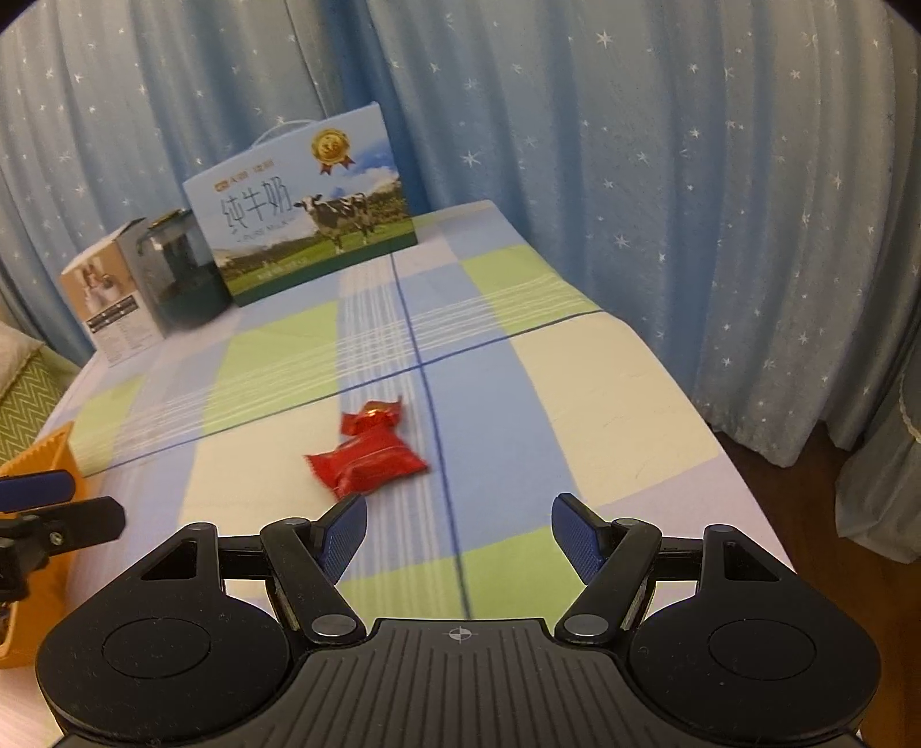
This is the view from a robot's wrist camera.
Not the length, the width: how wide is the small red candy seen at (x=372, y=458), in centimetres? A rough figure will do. roughly 4 cm
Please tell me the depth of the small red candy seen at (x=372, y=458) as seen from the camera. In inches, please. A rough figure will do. roughly 10 in
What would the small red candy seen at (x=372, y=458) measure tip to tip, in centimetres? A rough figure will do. roughly 6 cm
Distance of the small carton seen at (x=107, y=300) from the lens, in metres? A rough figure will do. roughly 0.47 m
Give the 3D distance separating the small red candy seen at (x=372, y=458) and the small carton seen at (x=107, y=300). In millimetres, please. roughly 549 mm
